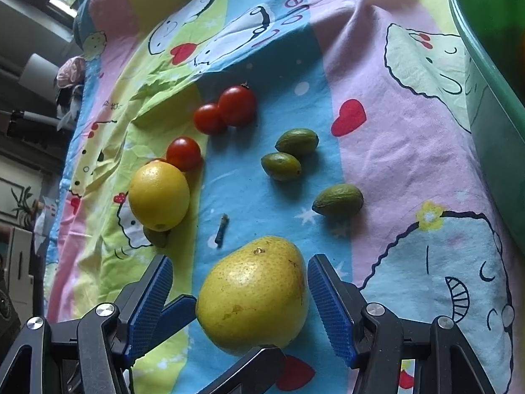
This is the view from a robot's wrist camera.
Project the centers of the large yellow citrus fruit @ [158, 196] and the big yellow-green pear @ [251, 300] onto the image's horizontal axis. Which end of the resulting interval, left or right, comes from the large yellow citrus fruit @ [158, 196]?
left
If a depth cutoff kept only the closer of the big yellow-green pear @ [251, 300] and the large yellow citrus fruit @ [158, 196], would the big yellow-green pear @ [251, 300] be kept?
yes
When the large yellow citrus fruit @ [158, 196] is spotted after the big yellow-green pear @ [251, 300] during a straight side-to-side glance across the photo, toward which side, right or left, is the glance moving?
left
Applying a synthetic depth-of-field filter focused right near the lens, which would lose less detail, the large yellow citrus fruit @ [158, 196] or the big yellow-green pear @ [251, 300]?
the big yellow-green pear
